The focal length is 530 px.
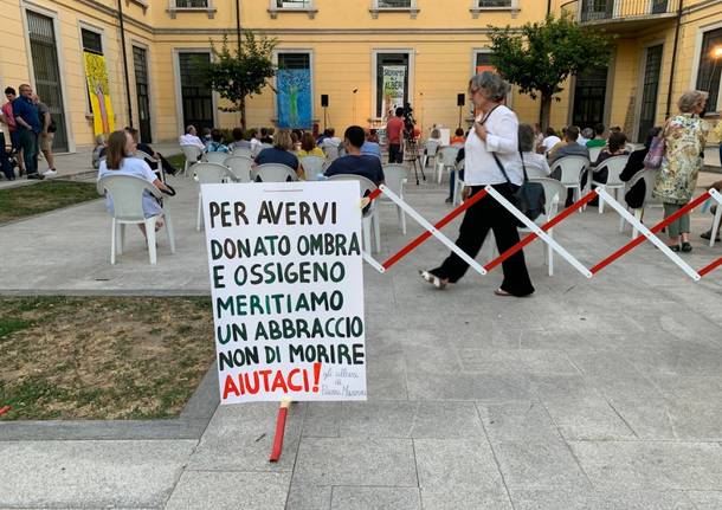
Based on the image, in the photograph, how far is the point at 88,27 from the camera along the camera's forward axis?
1770 centimetres

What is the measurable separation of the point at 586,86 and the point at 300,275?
26.0 m

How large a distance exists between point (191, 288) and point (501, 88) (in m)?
2.96

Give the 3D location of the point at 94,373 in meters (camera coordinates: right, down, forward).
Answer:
(-1.51, 0.67, 3.01)

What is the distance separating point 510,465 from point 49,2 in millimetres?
18286

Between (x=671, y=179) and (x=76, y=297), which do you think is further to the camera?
(x=671, y=179)

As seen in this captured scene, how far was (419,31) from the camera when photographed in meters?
23.7

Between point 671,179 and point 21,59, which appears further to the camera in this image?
point 21,59

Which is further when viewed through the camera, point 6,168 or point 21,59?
point 21,59

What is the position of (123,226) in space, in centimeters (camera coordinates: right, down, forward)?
(-260, -31, 582)

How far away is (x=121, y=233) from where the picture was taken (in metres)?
5.79

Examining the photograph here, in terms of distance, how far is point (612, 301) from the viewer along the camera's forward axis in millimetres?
4203

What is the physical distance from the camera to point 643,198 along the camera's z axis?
6051mm

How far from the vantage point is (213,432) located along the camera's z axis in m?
2.42

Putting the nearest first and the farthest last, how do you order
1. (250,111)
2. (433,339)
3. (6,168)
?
(433,339)
(6,168)
(250,111)

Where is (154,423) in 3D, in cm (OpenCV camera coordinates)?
(-96, 78, 248)

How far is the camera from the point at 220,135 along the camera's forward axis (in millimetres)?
11234

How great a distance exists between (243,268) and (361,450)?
93 cm

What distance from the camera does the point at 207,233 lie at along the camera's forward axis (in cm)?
221

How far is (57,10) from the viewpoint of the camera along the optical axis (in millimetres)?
15828

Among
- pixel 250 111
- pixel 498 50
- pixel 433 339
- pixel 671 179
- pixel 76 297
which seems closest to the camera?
pixel 433 339

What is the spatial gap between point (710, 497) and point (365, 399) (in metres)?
1.37

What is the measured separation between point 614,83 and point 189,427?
85.9ft
